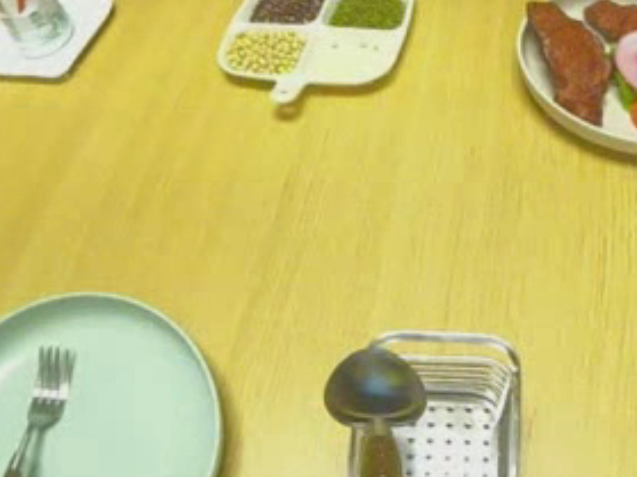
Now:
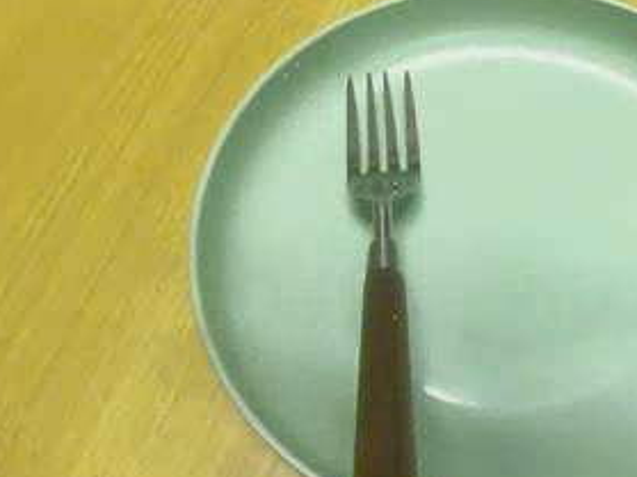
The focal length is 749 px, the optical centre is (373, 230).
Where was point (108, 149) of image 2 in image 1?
out of view
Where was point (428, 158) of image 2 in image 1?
[41, 400]
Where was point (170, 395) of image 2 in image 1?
out of view
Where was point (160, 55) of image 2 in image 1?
out of view
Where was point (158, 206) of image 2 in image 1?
out of view
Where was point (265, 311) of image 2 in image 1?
out of view
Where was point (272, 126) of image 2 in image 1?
out of view
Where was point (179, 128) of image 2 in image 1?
out of view
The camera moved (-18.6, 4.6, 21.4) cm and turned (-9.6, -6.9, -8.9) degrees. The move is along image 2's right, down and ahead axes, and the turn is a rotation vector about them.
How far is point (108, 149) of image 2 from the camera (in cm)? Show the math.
Same point in image 1: out of view, so can't triangulate
Depth by eye ≈ 28.1 cm
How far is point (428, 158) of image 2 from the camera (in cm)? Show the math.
Same point in image 1: (41, 400)
Lens distortion: too large to triangulate
Depth by eye ≈ 25.3 cm
